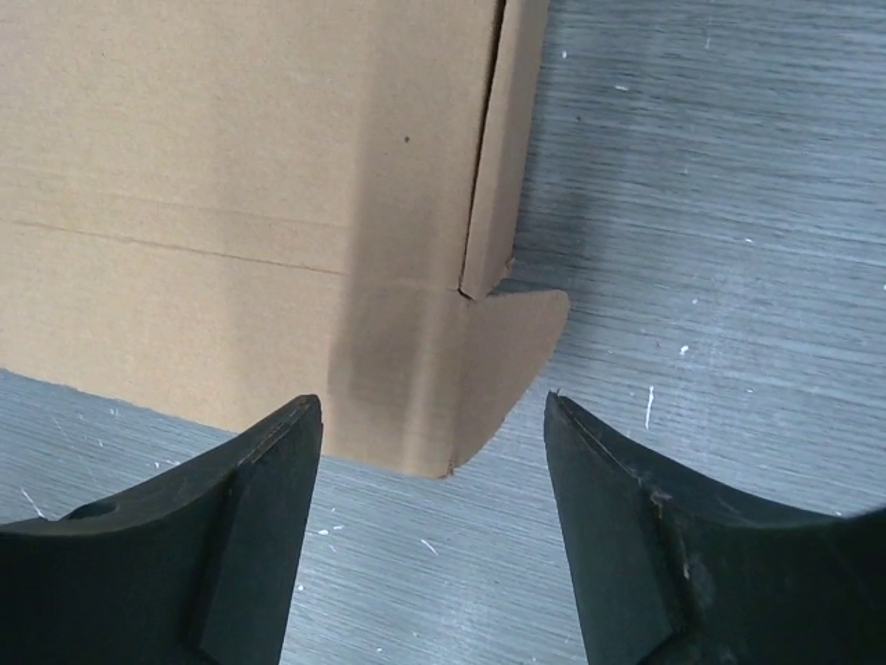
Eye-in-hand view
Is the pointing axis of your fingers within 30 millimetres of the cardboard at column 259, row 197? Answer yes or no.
no

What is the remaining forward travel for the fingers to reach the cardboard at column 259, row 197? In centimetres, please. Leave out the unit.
3.9

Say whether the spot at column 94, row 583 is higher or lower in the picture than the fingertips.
lower

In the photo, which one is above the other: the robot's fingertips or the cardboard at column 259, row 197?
the cardboard at column 259, row 197

